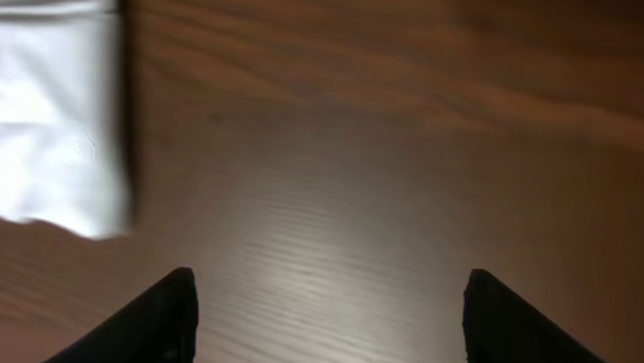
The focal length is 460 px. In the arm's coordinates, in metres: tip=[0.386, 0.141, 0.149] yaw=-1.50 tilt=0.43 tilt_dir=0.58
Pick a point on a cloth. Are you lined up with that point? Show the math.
Cloth: pixel (3, 149)
Spot straight below the gripper: (395, 185)
Offset right in the picture ≈ -0.257 m
Offset up in the picture ≈ 0.015 m
Picture right, in the arm's axes = (cos(yaw), sin(yaw)) = (cos(-1.50), sin(-1.50)) = (0.071, -0.997)
Picture up, in the arm's axes = (-sin(yaw), cos(yaw)) = (0.997, 0.071)
Move = offset right × picture right + offset up × picture up = -0.257 × (0.071, -0.997) + 0.015 × (0.997, 0.071) = (-0.003, 0.257) m
Target = tip + move = (0.386, 0.141) + (-0.003, 0.257) = (0.383, 0.398) m
Length of the move = √((-0.003)² + 0.257²) = 0.257 m
Lined up (within 0.02 m)? 0.257 ≥ 0.02, so no
